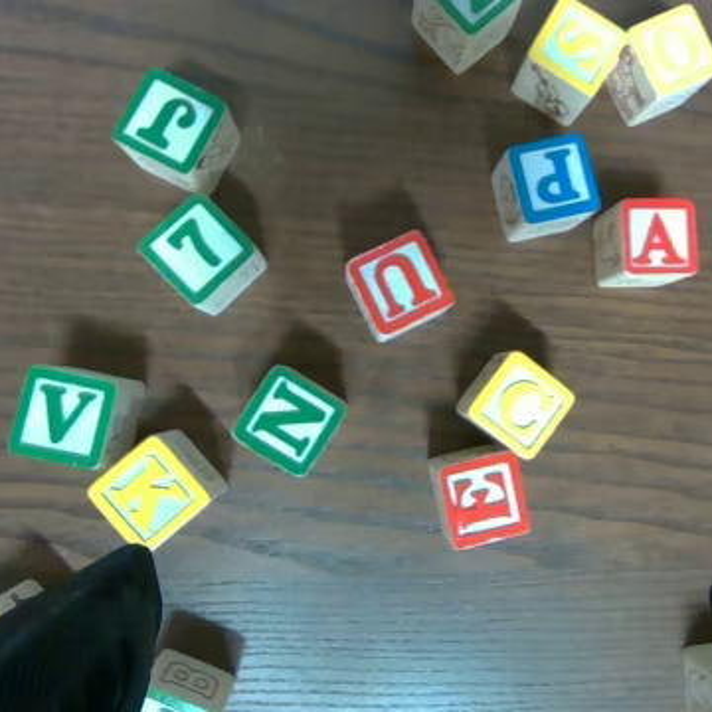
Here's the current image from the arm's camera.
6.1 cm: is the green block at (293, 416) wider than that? no
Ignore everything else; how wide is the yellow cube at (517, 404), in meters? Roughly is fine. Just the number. 0.03
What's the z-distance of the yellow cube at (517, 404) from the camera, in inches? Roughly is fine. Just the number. 9
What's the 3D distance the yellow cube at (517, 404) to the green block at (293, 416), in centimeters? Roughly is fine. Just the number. 8
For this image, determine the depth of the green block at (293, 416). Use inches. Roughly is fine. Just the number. 9
